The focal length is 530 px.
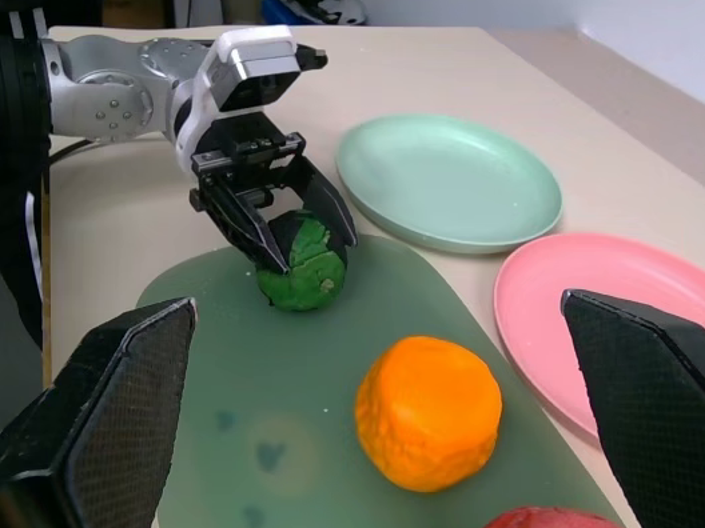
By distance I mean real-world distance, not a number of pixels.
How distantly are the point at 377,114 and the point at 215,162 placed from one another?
11.35 inches

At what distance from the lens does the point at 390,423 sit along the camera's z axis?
23.8 cm

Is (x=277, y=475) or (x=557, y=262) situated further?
(x=557, y=262)

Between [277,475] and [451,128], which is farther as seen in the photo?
[451,128]

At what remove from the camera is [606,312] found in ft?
0.289

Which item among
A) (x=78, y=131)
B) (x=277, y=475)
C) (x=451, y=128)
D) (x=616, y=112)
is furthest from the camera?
(x=616, y=112)

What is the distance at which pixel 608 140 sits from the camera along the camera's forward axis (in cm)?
59.1

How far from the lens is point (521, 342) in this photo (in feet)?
1.141

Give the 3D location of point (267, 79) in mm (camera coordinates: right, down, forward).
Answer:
(-46, -99, 282)

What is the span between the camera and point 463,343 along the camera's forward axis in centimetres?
34.1

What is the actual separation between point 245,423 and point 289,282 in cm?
8.4

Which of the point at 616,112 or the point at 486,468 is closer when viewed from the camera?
the point at 486,468

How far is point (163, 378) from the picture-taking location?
82mm

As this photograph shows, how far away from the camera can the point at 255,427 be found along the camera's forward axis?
0.922ft

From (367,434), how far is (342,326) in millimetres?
99

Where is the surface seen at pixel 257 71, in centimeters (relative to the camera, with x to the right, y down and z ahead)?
(-5.0, -10.0, 27.2)

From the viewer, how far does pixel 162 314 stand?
8.5 centimetres

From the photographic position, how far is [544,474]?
284 millimetres

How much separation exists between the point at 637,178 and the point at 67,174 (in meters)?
0.530

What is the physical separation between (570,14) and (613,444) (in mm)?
930

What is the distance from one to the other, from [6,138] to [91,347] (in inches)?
12.83

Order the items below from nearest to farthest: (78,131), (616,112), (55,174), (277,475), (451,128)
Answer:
(277,475), (78,131), (55,174), (451,128), (616,112)

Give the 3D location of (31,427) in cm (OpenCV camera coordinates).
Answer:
(-3.7, 1.9, 5.9)
